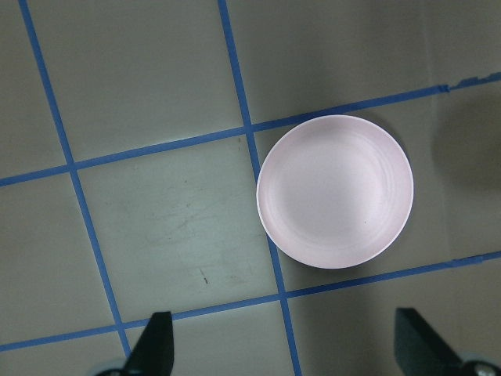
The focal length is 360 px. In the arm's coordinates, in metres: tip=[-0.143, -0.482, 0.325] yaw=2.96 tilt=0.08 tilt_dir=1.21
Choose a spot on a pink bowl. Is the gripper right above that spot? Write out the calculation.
Pink bowl: pixel (334, 195)
Spot straight below the gripper: (265, 188)
Error right in the picture ≈ 0.093 m
Error up in the picture ≈ -0.012 m
Picture right, in the arm's axes = (cos(yaw), sin(yaw)) = (cos(2.96), sin(2.96)) = (-0.984, 0.181)
Picture up, in the arm's axes = (-sin(yaw), cos(yaw)) = (-0.181, -0.984)
Move = error right × picture right + error up × picture up = 0.093 × (-0.984, 0.181) + (-0.012) × (-0.181, -0.984) = (-0.089, 0.029) m
New position = tip + move = (-0.143, -0.482) + (-0.089, 0.029) = (-0.232, -0.453) m
Length of the move = √((-0.089)² + 0.029²) = 0.094 m
Lined up (within 0.02 m)? 0.094 ≥ 0.02, so no
